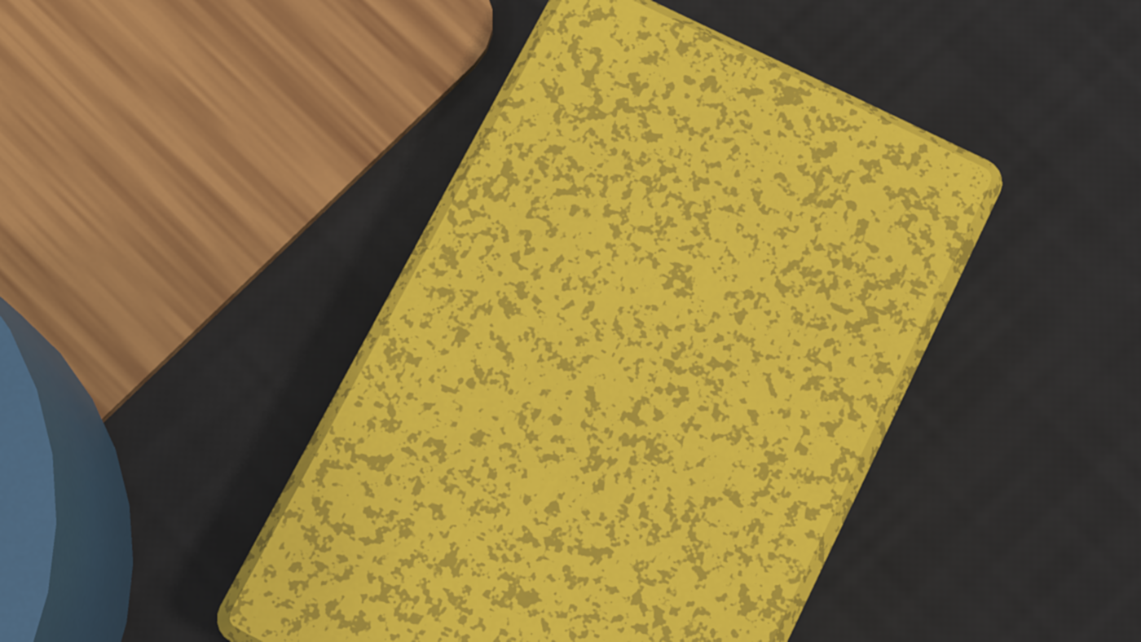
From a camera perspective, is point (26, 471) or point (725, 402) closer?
point (26, 471)

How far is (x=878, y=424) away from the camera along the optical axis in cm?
27.9

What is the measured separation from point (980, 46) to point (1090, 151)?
0.025m

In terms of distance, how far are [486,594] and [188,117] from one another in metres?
0.096

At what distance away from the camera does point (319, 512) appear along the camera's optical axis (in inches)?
10.82

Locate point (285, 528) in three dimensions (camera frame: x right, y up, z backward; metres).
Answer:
(-0.040, -0.029, -0.274)

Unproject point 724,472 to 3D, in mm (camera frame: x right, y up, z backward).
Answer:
(22, -21, -277)

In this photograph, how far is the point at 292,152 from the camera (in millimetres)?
314

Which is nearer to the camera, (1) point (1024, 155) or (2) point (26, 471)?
(2) point (26, 471)

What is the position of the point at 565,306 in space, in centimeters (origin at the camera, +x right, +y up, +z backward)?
(-0.1, 0.2, -28.2)

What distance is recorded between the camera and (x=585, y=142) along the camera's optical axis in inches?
11.33

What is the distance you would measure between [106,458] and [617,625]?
0.081 metres

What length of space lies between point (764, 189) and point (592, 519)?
0.179 feet

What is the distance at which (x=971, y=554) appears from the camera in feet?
0.992

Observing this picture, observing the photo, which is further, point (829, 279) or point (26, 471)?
point (829, 279)

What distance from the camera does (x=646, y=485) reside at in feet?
0.907

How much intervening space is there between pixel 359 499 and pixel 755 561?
0.056 metres

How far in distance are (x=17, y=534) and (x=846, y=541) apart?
12.5cm

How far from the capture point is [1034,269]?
1.027ft

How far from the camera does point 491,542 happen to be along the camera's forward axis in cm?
27.4

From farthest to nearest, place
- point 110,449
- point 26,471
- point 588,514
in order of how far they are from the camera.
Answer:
point 110,449
point 588,514
point 26,471

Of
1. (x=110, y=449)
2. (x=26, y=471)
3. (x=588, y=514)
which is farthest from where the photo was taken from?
(x=110, y=449)

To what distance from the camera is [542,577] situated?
0.897 feet
